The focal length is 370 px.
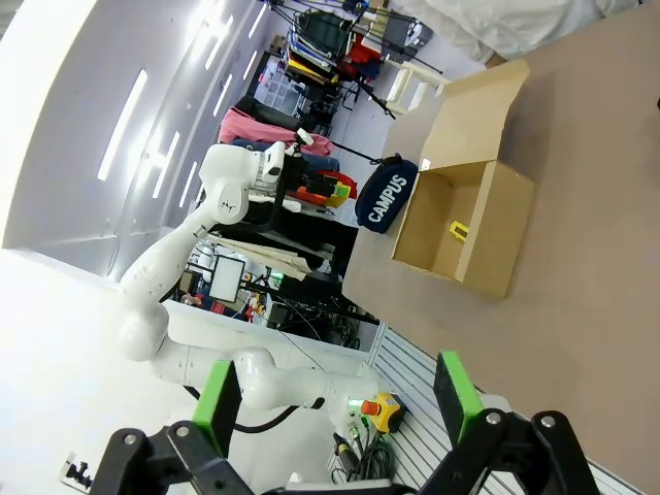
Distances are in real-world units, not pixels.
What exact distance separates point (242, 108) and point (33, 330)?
1.74 meters

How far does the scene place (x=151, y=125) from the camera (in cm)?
374.7

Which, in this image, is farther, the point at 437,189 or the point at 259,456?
the point at 259,456

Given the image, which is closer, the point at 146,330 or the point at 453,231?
the point at 453,231

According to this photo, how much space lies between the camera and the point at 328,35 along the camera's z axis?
283.5 cm

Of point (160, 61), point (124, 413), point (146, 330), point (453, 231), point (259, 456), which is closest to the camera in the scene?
point (453, 231)

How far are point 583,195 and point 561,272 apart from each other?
10.6 centimetres

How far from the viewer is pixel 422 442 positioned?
0.77 m

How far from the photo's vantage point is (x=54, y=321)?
154.4 centimetres

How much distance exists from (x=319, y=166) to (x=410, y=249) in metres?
1.47

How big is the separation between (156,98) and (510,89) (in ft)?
13.23

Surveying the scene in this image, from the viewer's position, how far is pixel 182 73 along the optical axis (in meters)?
4.00

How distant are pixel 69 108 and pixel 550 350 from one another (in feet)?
9.09

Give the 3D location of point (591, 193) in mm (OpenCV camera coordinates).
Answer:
(333, -80, 392)

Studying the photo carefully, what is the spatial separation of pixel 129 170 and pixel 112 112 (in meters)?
1.01

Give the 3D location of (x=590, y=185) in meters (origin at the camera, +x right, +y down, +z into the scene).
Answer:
(0.336, -0.092, 0.397)

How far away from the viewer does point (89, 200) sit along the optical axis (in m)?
2.79

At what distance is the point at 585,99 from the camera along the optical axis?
0.42m

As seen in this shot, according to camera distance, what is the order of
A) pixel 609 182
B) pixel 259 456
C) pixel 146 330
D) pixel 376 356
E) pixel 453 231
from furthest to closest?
pixel 259 456
pixel 376 356
pixel 146 330
pixel 453 231
pixel 609 182

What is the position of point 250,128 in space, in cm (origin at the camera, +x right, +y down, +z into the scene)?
(-47.2, -75.1, 208.6)

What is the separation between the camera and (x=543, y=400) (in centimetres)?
37.8

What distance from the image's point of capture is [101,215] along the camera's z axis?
3158mm
